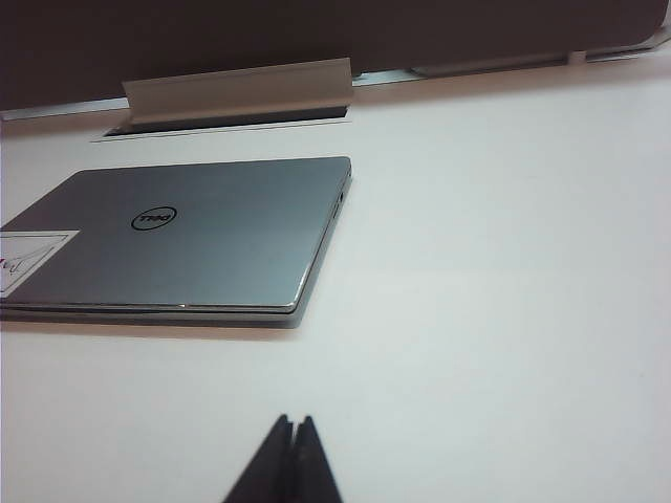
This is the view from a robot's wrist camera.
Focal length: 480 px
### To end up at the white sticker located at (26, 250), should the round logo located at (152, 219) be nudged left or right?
left

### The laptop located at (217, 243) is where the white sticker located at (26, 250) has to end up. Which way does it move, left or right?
right

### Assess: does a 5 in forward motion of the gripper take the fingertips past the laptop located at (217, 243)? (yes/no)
no

